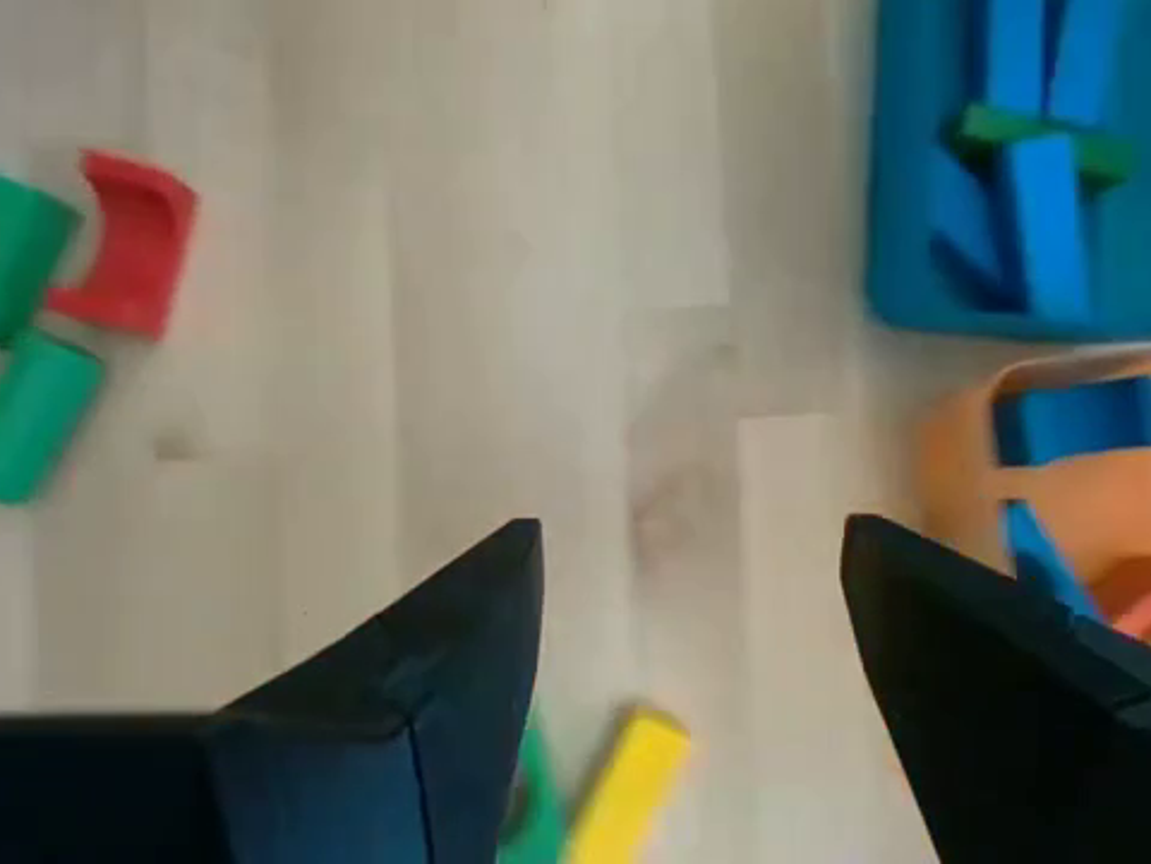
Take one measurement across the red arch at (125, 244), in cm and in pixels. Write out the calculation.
True size: about 6.2 cm
Endpoints: (105, 328), (145, 162)
Size in pixels = sqrt((145 - 105)^2 + (328 - 162)^2) = 171 px
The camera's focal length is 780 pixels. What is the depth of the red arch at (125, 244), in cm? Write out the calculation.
Distance = focal length * true size / size in pixels = 780 * 6.2 / 171 = 28.3 cm
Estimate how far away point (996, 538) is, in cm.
30.8
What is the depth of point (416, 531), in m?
0.31
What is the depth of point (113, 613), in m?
0.30
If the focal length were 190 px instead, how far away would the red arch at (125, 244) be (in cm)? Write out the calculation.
Distance = focal length * true size / size in pixels = 190 * 6.2 / 171 = 6.9 cm
